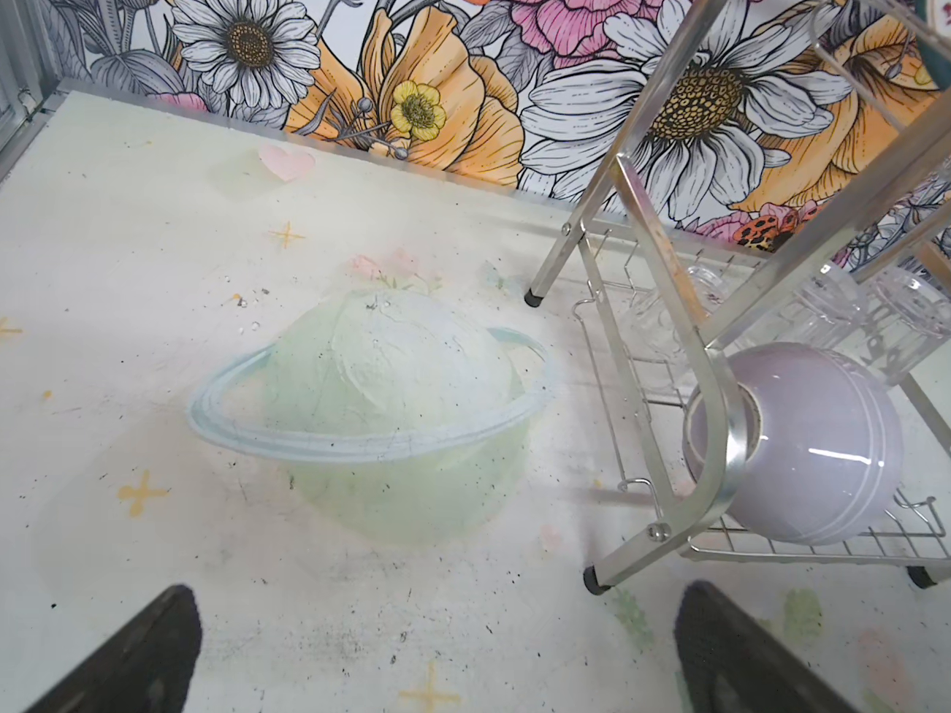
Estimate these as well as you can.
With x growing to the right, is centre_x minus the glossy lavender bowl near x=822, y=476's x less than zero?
yes
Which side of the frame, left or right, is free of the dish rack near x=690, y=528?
left
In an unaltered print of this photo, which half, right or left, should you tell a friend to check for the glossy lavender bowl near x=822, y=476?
right
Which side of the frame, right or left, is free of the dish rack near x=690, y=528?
left
